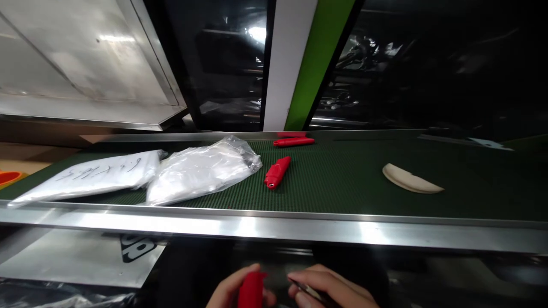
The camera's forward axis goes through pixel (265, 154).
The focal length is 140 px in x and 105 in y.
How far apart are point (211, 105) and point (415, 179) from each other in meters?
0.895

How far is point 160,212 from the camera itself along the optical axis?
0.856 feet

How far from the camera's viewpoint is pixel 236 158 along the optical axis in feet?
1.174

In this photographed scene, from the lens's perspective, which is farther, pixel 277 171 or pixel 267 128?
pixel 267 128

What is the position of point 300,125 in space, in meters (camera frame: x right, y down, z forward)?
(0.139, -0.155, 0.545)

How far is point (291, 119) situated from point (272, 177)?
1.120ft

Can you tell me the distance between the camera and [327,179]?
2.195 ft

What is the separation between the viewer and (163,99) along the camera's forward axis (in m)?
0.427

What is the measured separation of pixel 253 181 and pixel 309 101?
389 mm

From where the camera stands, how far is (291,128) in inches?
21.97

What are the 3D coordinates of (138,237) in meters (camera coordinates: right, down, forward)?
(-0.402, 0.348, 0.429)

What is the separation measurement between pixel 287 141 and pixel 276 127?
13.2 cm

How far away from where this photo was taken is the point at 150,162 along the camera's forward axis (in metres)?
0.364

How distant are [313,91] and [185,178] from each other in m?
0.489

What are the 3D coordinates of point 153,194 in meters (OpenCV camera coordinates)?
(-0.238, 0.111, 0.288)

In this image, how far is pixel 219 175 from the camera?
332 millimetres

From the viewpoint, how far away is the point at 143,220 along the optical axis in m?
0.263

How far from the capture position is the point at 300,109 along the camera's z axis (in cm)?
48.3

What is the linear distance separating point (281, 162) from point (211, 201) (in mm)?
192
